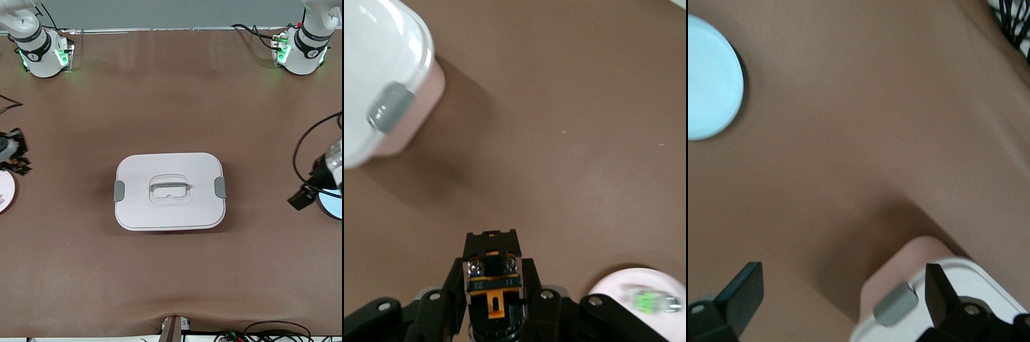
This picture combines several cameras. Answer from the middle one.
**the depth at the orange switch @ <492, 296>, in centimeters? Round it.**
About 12 cm.

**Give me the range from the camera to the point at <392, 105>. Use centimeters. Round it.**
About 36 cm.

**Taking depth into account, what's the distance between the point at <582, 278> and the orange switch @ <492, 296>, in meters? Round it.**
About 0.40 m.

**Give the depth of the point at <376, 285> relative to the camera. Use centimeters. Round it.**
About 51 cm.

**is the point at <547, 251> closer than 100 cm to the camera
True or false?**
True.

